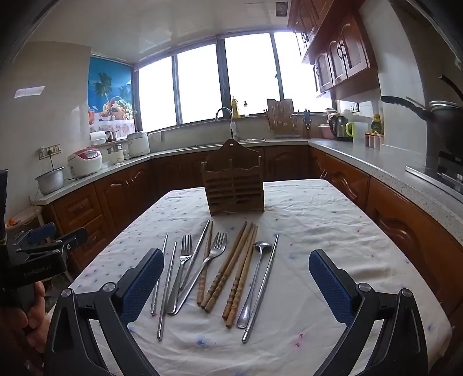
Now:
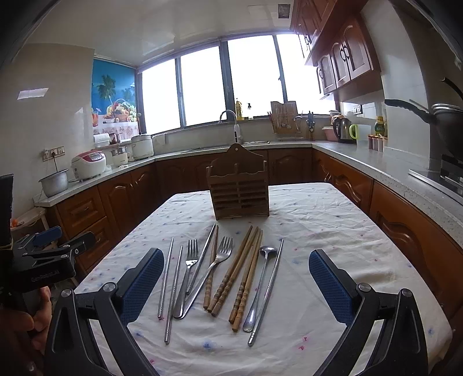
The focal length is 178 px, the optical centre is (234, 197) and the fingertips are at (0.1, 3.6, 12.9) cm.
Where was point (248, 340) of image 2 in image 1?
[242, 336]
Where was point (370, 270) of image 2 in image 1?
[368, 265]
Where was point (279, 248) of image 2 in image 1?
[274, 244]
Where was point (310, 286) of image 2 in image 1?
[306, 281]
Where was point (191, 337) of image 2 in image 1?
[184, 333]
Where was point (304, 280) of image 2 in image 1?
[301, 275]
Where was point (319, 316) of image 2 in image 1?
[316, 312]
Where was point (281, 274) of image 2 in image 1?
[276, 270]
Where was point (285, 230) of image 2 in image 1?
[280, 225]
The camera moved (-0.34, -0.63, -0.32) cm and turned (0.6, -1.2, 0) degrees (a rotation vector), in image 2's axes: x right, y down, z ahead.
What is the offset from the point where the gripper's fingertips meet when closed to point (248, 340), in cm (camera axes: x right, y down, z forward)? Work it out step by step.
Match in image 1: (242, 336)
Lens distortion: too large to triangulate
Depth by eye: about 14.5 cm
Right of the camera: about 1.4 cm
Down from the camera: about 15.2 cm
From the fingertips = (right, down, depth) - fingertips = (1.4, 15.2, 14.5) - (0.1, 3.6, 12.9) = (1.3, 11.6, 1.6) cm
Between the fingers? no
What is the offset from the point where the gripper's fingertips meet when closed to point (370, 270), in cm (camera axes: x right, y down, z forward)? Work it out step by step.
Match in image 1: (368, 265)
Lens distortion: too large to triangulate
Depth by eye: about 19.3 cm
Right of the camera: about 20.3 cm
Down from the camera: about 10.9 cm
From the fingertips = (right, down, depth) - fingertips = (20.3, 10.9, 19.3) - (0.1, 3.6, 12.9) = (20.2, 7.3, 6.4) cm
Between the fingers? no
